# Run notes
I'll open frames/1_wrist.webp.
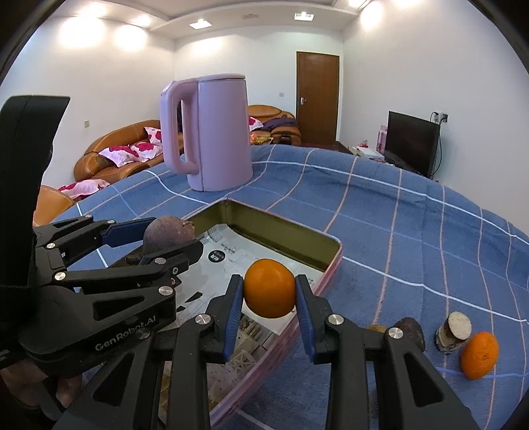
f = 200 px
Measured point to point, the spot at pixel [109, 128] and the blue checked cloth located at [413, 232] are 3.286 metres apart.
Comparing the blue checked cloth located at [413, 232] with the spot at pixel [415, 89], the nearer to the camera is the blue checked cloth located at [413, 232].
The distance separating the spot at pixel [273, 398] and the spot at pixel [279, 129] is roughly 3.302 metres.
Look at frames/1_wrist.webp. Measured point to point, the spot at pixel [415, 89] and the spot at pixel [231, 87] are 1.960 metres apart.
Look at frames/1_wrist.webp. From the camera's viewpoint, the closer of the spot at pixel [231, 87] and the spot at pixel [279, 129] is the spot at pixel [231, 87].
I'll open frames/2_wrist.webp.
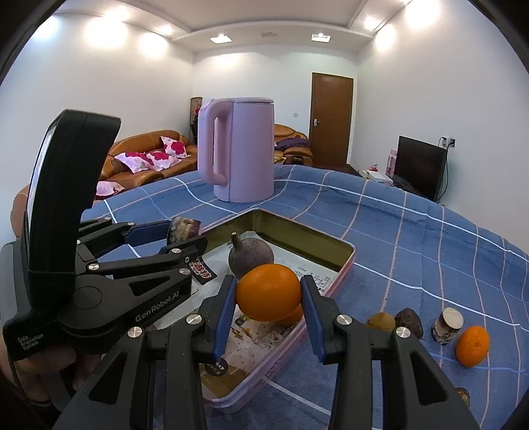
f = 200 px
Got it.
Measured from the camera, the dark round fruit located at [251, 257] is 0.197 metres away.
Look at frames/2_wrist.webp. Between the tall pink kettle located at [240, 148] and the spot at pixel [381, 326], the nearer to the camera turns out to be the spot at pixel [381, 326].
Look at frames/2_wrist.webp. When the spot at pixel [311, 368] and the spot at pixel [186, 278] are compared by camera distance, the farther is the spot at pixel [311, 368].
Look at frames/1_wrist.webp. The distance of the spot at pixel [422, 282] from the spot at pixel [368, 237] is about 0.094 metres.
